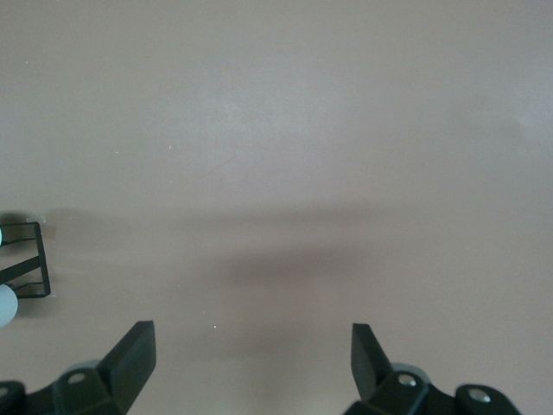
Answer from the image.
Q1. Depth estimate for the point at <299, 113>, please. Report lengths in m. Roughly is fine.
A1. 0.55 m

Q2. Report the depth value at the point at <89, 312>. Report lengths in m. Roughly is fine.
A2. 0.58 m

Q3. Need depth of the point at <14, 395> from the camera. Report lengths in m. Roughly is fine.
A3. 0.10 m

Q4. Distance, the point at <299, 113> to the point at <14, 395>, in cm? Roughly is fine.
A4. 51 cm

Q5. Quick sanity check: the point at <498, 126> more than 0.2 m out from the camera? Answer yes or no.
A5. Yes

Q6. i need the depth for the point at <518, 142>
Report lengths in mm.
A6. 570 mm

